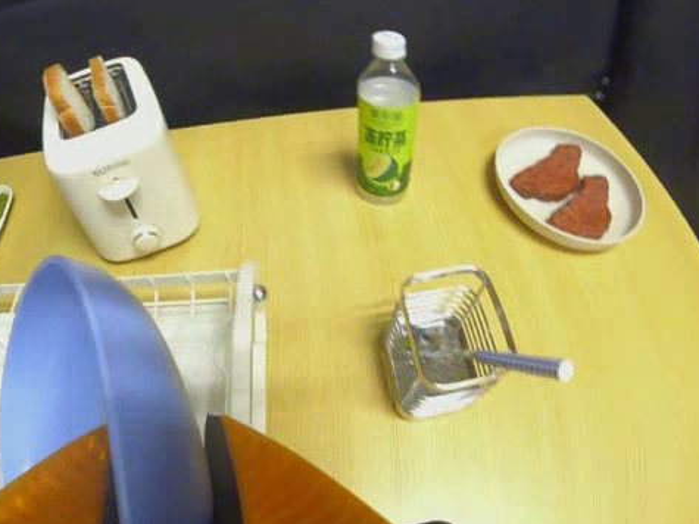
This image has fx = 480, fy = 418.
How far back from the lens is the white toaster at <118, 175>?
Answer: 38.7 centimeters, roughly.
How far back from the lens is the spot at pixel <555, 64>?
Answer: 78.6 centimeters, roughly.
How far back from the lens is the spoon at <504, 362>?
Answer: 32.7 centimeters, roughly.
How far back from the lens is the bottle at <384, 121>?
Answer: 45.2 centimeters, roughly.
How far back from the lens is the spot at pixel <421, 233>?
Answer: 52.1 centimeters, roughly.
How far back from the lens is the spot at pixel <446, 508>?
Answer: 33.6 centimeters, roughly.
